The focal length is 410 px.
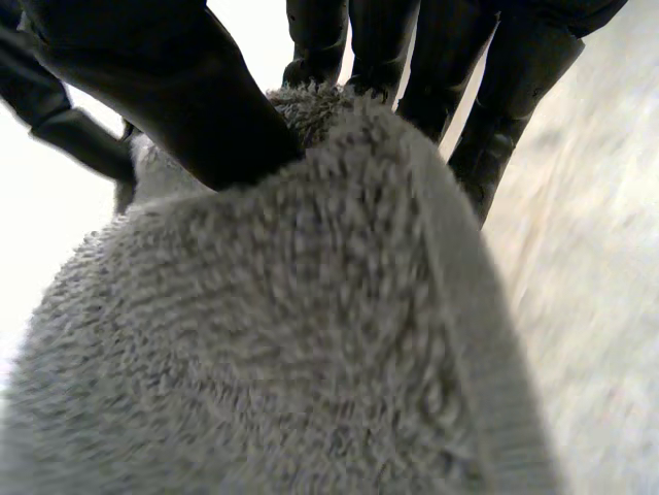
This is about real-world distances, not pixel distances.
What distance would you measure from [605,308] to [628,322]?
31 millimetres

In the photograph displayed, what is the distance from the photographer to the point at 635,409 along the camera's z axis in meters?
0.477

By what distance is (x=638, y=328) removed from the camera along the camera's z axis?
523 mm

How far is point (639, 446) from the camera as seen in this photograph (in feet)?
1.503

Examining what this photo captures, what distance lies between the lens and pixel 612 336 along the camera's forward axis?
0.535 meters

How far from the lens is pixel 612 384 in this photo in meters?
0.502

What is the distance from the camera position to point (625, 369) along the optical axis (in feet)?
1.655

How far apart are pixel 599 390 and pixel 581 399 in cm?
2.5

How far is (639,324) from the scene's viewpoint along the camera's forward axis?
52.5 centimetres

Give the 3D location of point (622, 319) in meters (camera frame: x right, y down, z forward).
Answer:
(0.398, 0.101, 0.539)

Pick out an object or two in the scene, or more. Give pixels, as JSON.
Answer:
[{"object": "towel", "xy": [289, 341]}]

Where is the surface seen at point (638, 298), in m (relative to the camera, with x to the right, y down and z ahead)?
(0.423, 0.073, 0.542)

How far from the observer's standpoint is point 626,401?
1.592ft
